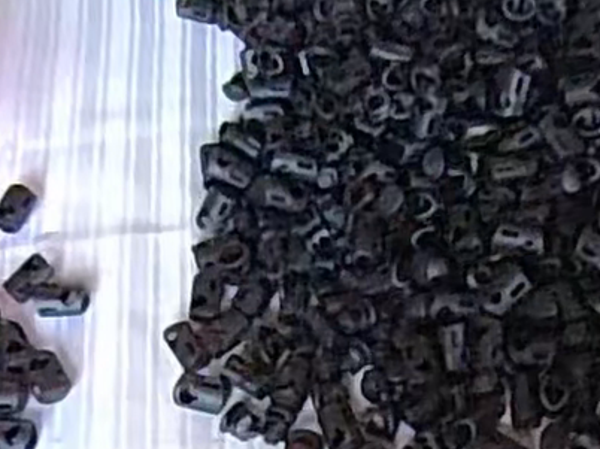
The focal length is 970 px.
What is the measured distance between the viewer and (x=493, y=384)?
35.5 centimetres

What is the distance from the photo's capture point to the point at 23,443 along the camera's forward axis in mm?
374

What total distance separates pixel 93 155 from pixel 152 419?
5.15 inches

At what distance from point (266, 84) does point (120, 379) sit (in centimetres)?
13.9

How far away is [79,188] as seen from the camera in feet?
1.433

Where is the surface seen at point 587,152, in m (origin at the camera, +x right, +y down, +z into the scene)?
(0.111, -0.028, 0.366)

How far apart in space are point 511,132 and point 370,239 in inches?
2.72

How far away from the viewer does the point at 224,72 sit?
462 millimetres

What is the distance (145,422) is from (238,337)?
0.048 meters

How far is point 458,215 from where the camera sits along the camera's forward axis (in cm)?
37.3

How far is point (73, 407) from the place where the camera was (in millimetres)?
383

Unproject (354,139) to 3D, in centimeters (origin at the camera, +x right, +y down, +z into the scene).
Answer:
(2.2, -3.4, 39.4)

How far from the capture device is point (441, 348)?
0.361 meters

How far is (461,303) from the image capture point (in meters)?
0.363

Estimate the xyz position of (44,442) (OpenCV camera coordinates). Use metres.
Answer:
(-0.097, 0.083, 0.376)

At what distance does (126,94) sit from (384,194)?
147 mm

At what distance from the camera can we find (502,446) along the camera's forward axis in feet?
1.147
